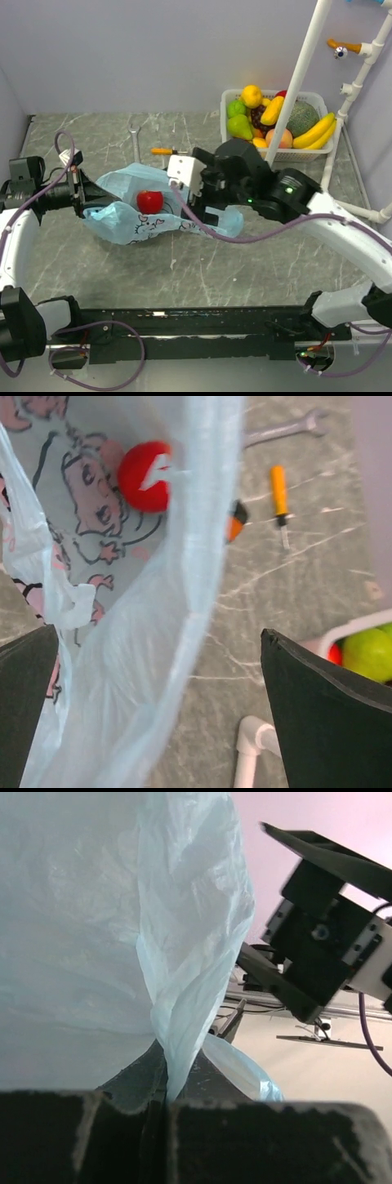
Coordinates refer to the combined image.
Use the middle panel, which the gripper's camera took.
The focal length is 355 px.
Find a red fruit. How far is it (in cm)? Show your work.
Location: (143, 475)
Opposite edges: (141, 512), (145, 443)
Span in pixels = √((145 − 141)² + (512 − 443)²) = 69 px
True span ≈ 7.6 cm
Distance from the camera = focal length × true span ÷ span in pixels = 355 × 7.6 ÷ 69 = 39.1 cm
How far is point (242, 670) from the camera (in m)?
0.51
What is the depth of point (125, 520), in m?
0.43
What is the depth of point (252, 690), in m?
0.51
